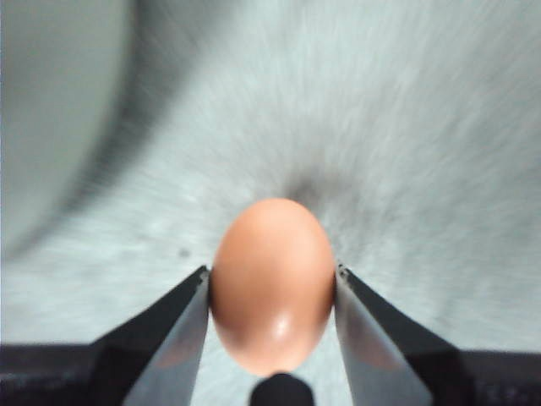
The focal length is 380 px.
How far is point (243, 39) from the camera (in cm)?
18.0
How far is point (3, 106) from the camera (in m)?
0.155
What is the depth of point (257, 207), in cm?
13.2
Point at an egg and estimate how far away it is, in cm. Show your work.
Position in the image: (273, 266)
Edges: (272, 199), (272, 373)
Apparent size = 373 − 199 = 174 px
Actual size ≈ 5.6 cm
Distance from the camera = focal length × actual size / apparent size = 380 × 5.6 / 174 = 12.2 cm
